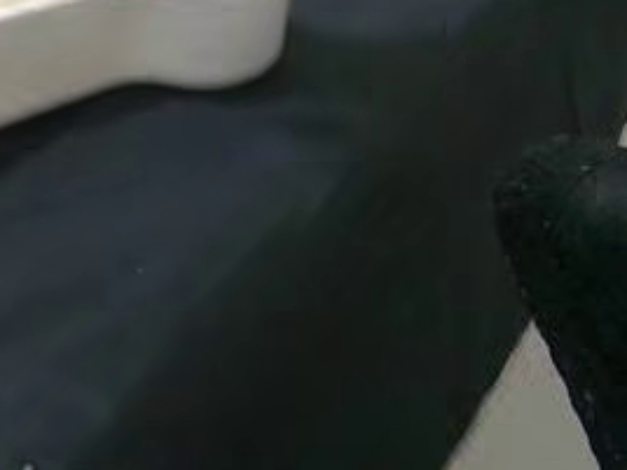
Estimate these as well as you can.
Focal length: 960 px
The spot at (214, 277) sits 21.6 cm from the camera.
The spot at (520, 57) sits 34.2 cm from the camera.
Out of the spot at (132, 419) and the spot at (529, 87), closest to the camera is the spot at (132, 419).
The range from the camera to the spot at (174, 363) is 19.9 cm.
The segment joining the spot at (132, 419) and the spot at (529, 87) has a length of 21.7 cm.
